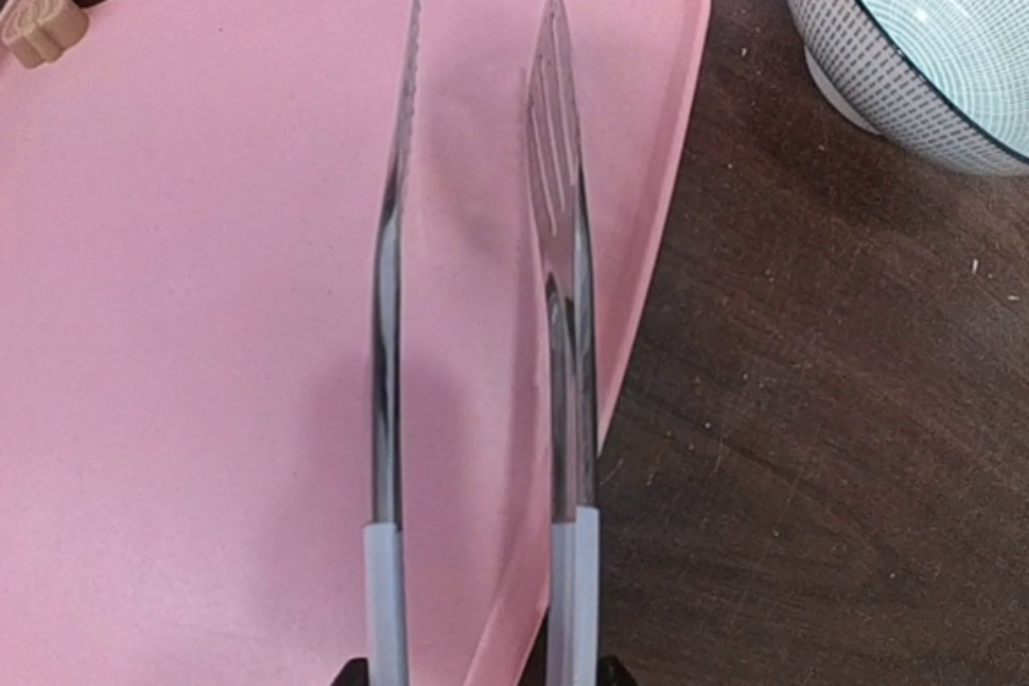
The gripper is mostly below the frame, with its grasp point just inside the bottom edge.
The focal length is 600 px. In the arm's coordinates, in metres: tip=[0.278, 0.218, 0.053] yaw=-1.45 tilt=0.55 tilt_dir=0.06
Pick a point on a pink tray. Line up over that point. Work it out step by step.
Pink tray: pixel (138, 219)
Spot straight below the gripper: (477, 620)
Error right in the picture ≈ -0.088 m
Error up in the picture ≈ 0.101 m
Picture right, in the arm's axes = (cos(yaw), sin(yaw)) = (cos(-1.45), sin(-1.45)) = (0.121, -0.993)
Picture up, in the arm's axes = (-sin(yaw), cos(yaw)) = (0.993, 0.121)
Move = error right × picture right + error up × picture up = -0.088 × (0.121, -0.993) + 0.101 × (0.993, 0.121) = (0.090, 0.100) m
New position = tip + move = (0.278, 0.218) + (0.090, 0.100) = (0.368, 0.318) m
Length of the move = √(0.090² + 0.100²) = 0.135 m
Lined up before the move (within 0.02 m)? 0.135 ≥ 0.02, so no
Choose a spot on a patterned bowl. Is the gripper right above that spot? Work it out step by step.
Patterned bowl: pixel (913, 32)
Spot straight below the gripper: (477, 620)
Error right in the picture ≈ 0.149 m
Error up in the picture ≈ 0.168 m
Picture right, in the arm's axes = (cos(yaw), sin(yaw)) = (cos(-1.45), sin(-1.45)) = (0.121, -0.993)
Picture up, in the arm's axes = (-sin(yaw), cos(yaw)) = (0.993, 0.121)
Move = error right × picture right + error up × picture up = 0.149 × (0.121, -0.993) + 0.168 × (0.993, 0.121) = (0.185, -0.128) m
New position = tip + move = (0.278, 0.218) + (0.185, -0.128) = (0.463, 0.090) m
Length of the move = √(0.185² + (-0.128)²) = 0.225 m
Lined up (within 0.02 m)? 0.225 ≥ 0.02, so no
